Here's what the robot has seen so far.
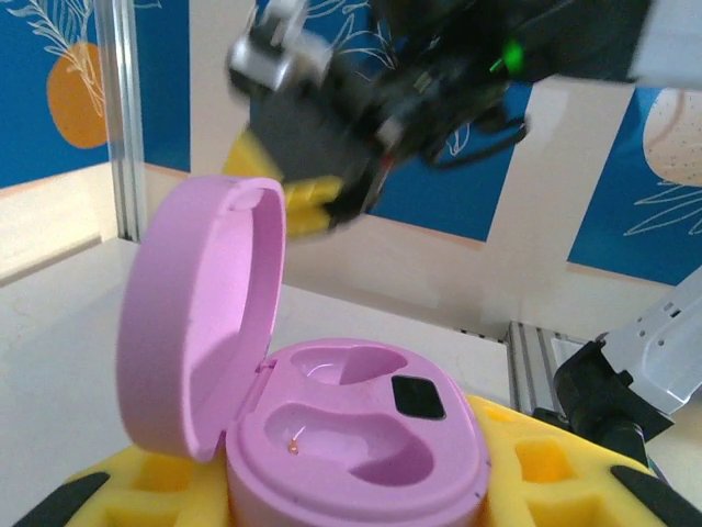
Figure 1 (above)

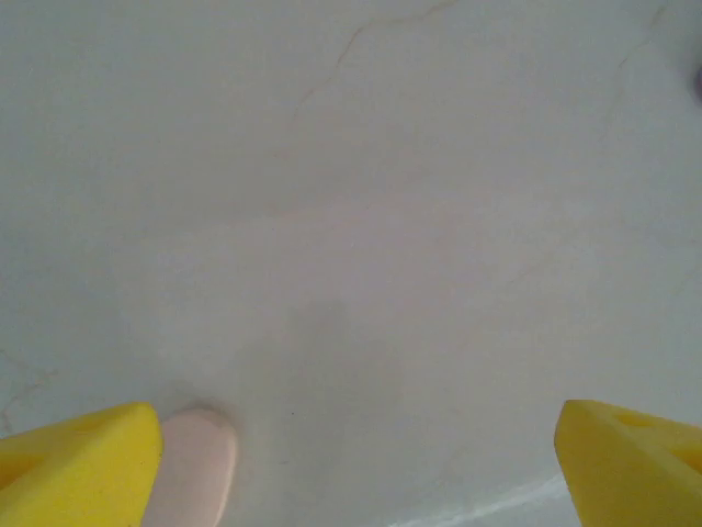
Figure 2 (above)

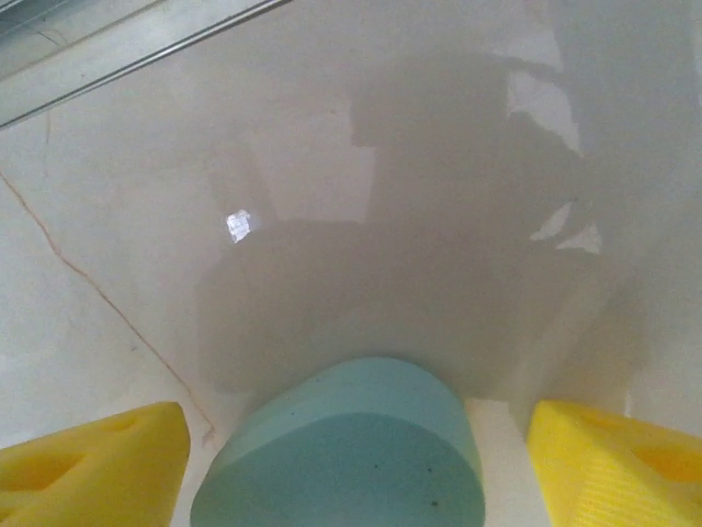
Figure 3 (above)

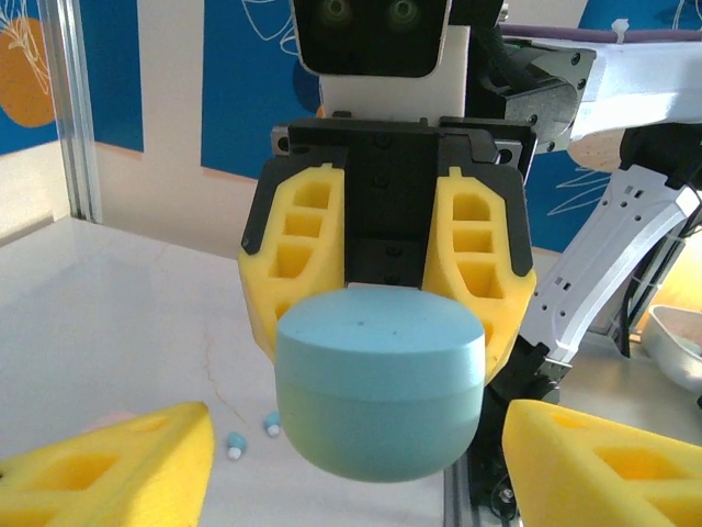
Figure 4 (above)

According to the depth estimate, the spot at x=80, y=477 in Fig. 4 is 7cm from the camera.
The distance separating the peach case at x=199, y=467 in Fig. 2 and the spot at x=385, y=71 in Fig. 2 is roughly 23cm.
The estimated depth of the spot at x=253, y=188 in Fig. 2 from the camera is 23cm.
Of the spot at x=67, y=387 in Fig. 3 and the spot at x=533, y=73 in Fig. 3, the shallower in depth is the spot at x=533, y=73 in Fig. 3.
